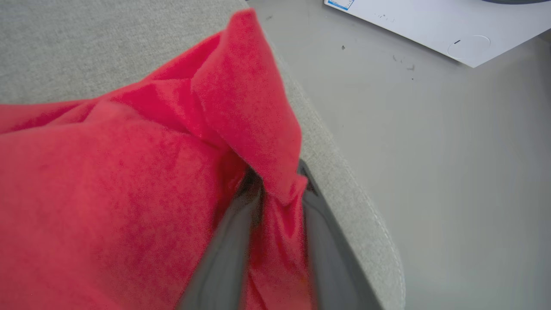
Query: What is the depth value of the surface at [97, 35], in mm?
Result: 127 mm
Query: depth of the surface at [78, 56]
Report lengths in mm.
Result: 120 mm
Query: Can you tell how far the surface at [66, 62] is from the camera, in mm?
Result: 117 mm
Query: Need depth of the surface at [72, 23] from the camera. Report lengths in mm.
Result: 125 mm
Query: How far from the camera would you say the surface at [78, 80] is, in mm?
Result: 116 mm
Query: So how far away from us is the surface at [44, 32] in this picture, in mm?
Result: 118 mm
Query: Depth estimate for the surface at [143, 67], please. Report lengths in mm.
Result: 129 mm
